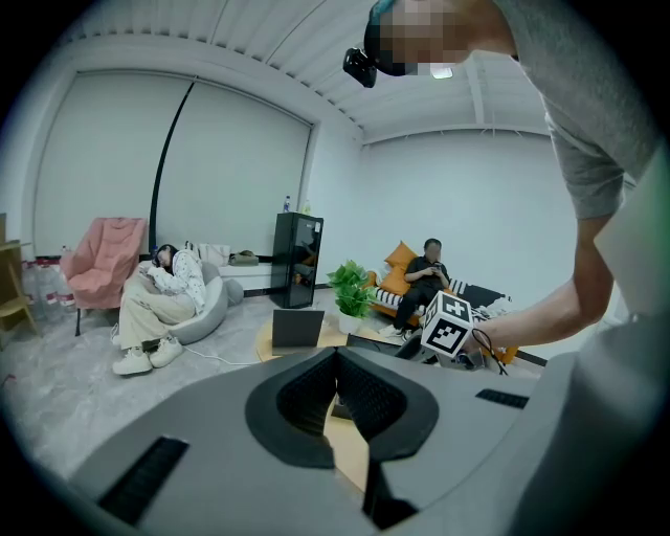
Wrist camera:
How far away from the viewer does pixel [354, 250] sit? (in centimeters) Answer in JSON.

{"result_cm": 278.3}

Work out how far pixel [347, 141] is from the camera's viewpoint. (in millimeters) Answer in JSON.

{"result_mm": 2228}

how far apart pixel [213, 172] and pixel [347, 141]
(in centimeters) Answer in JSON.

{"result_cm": 209.2}

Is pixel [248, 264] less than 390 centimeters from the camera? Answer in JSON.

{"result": true}

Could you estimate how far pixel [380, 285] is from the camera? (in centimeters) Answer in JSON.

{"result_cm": 177.8}

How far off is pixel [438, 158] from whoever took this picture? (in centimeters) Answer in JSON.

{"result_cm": 172.0}

